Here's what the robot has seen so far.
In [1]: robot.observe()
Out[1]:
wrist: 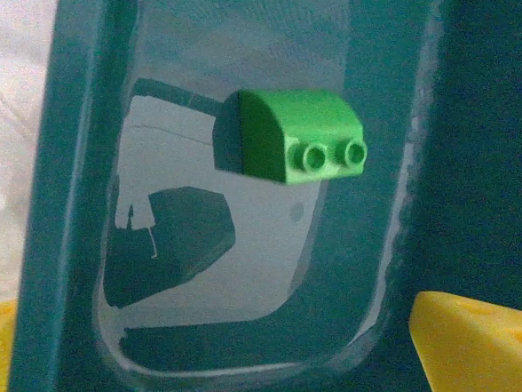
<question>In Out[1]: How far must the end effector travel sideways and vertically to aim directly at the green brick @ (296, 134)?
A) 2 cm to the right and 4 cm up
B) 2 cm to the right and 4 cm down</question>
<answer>A) 2 cm to the right and 4 cm up</answer>
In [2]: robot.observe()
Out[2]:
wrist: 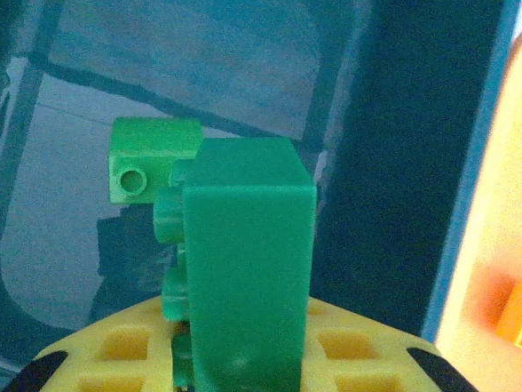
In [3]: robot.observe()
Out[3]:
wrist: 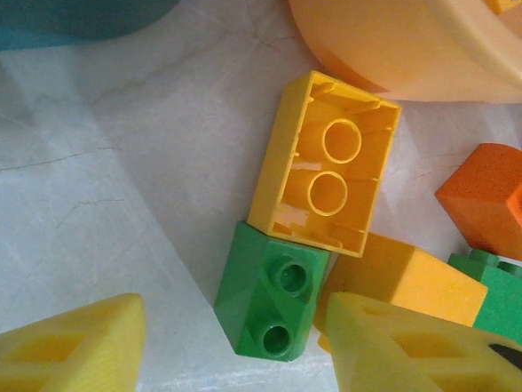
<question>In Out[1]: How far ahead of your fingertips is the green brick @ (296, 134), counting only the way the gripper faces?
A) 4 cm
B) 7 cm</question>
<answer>A) 4 cm</answer>
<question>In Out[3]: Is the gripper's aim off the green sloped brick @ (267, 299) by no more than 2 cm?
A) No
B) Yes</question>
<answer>B) Yes</answer>
